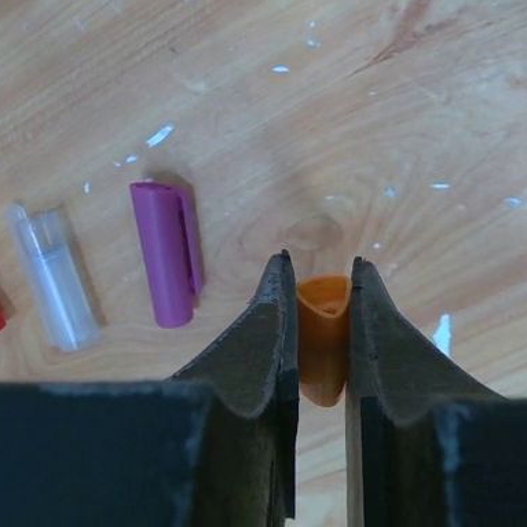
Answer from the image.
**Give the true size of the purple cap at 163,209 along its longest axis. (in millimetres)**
41 mm.

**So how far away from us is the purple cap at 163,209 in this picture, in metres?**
0.159 m.

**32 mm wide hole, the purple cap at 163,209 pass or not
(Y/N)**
Y.

